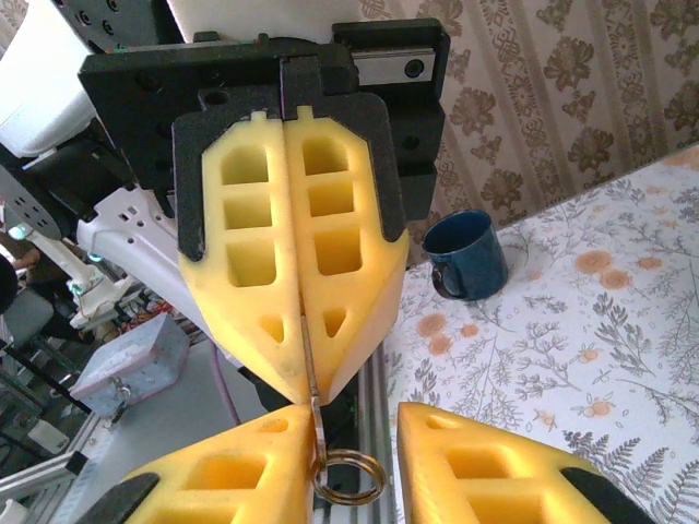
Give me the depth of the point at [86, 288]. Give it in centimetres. 122.9 centimetres
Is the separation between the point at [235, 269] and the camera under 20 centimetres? yep
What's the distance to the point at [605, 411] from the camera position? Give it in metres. 0.355 metres
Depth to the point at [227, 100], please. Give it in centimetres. 10.5 centimetres
